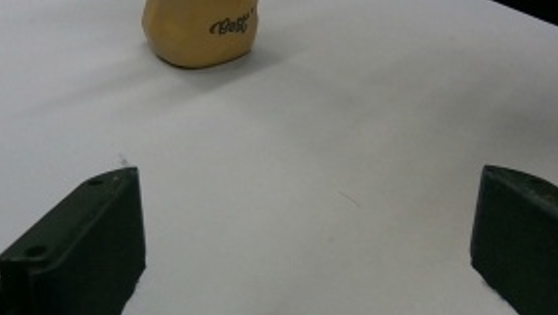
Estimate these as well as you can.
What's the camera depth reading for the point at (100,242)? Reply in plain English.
Estimated at 7.5 cm.

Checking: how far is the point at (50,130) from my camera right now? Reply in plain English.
Approximately 23.8 cm.

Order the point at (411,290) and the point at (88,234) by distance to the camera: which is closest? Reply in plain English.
The point at (88,234), by the look of it.

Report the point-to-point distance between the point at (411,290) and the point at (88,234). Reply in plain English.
Somewhere around 16.3 cm.

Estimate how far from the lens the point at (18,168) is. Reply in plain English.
21.3 cm, roughly.

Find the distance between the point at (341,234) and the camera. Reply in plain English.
Its depth is about 21.5 cm.

